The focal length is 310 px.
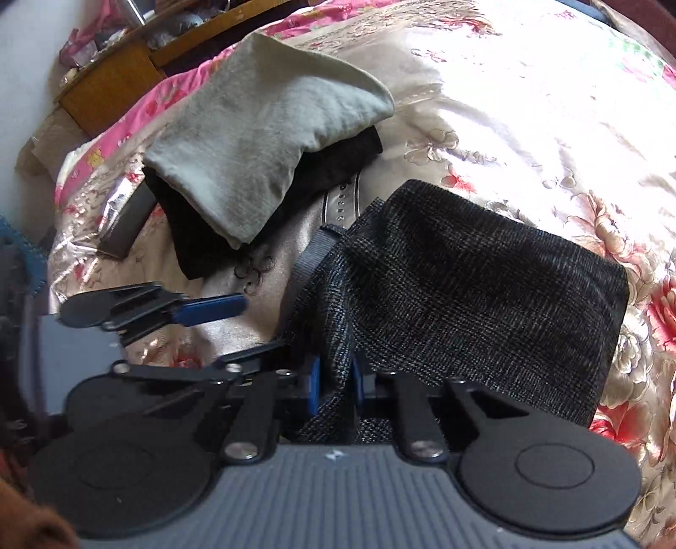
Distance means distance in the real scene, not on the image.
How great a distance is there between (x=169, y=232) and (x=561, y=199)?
1.402ft

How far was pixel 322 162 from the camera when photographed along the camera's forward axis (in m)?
0.27

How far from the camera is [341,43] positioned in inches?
17.79

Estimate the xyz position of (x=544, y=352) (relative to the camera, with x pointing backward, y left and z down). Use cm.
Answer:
(-12.9, -10.5, 3.4)

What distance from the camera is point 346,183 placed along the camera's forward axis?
0.990 feet

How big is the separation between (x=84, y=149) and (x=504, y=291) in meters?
0.87

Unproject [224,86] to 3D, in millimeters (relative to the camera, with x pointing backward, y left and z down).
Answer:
(-278, 118, -213)

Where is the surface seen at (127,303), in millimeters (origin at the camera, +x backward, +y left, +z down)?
(-181, 140, 14)

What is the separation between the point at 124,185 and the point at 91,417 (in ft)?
1.48

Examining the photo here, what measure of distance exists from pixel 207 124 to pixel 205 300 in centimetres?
19.5

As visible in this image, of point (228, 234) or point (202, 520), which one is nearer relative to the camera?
point (202, 520)

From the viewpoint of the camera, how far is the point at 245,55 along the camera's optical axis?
271 mm

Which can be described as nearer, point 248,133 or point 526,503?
point 526,503

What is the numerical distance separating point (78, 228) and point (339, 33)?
599 mm

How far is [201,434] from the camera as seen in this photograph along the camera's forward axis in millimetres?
61

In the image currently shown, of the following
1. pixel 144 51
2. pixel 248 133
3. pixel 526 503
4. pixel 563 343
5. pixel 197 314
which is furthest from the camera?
pixel 144 51

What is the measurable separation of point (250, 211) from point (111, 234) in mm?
299

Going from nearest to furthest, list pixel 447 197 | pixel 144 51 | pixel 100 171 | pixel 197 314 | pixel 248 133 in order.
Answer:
pixel 447 197
pixel 197 314
pixel 248 133
pixel 100 171
pixel 144 51

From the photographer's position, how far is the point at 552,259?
0.14 m

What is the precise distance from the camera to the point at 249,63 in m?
0.28

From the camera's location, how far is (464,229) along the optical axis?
6.12 inches

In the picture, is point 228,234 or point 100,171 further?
point 100,171

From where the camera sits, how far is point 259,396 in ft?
0.26
